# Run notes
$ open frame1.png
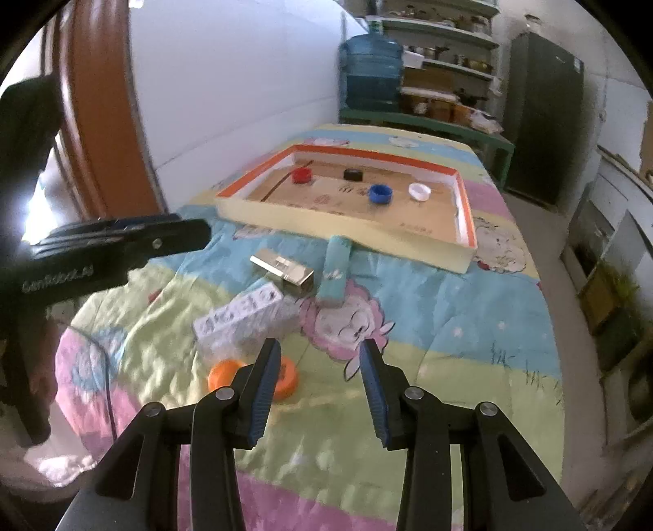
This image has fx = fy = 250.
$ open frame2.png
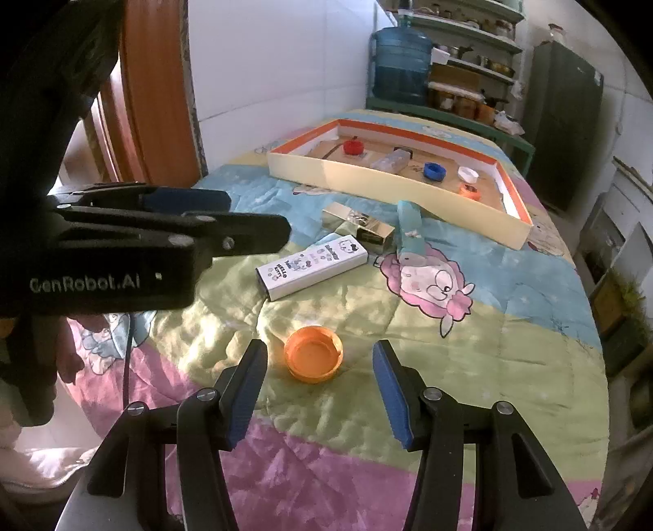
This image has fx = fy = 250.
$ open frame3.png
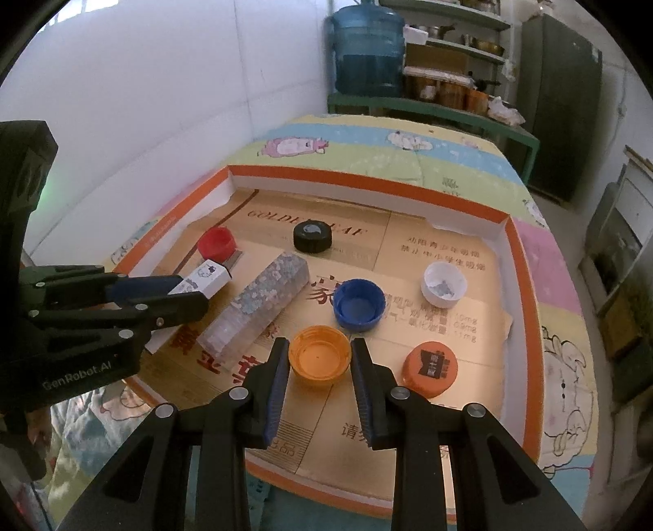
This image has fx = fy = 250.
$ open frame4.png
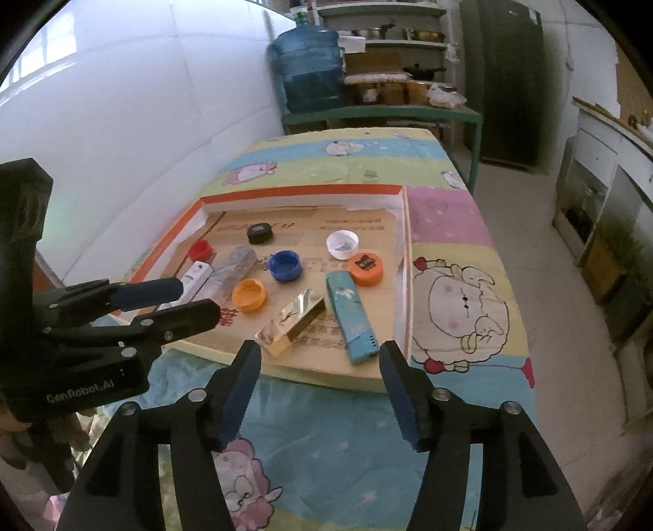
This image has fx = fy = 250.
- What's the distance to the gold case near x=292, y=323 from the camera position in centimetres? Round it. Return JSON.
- {"answer_cm": 18}
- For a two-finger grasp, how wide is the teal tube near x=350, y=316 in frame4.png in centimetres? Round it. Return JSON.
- {"answer_cm": 2}
